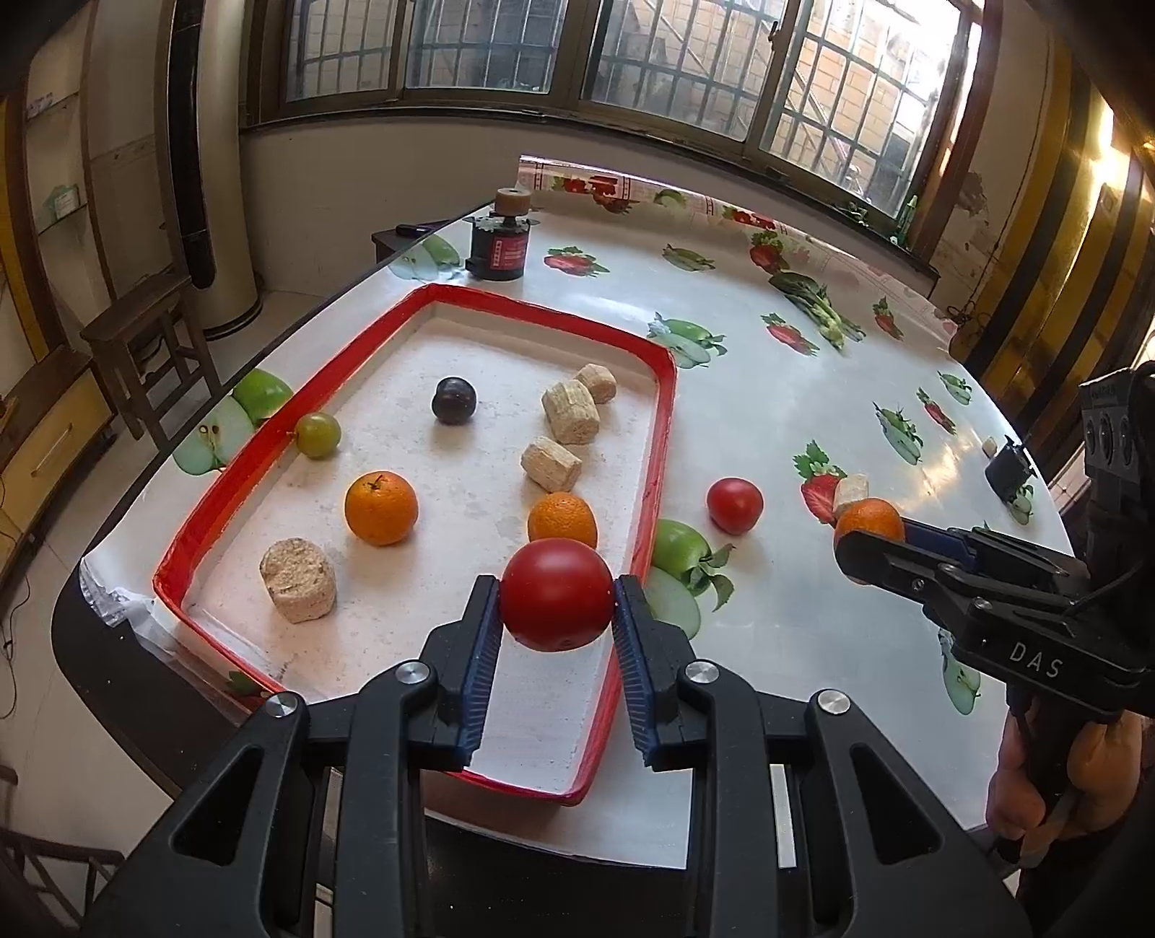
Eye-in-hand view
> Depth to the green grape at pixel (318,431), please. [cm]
22.1cm
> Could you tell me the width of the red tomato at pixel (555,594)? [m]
0.029m
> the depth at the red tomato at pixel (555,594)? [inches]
4.2in
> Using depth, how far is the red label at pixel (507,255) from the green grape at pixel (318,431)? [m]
0.273m
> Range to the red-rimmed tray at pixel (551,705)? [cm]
16.9cm
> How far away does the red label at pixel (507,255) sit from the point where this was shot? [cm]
39.8cm
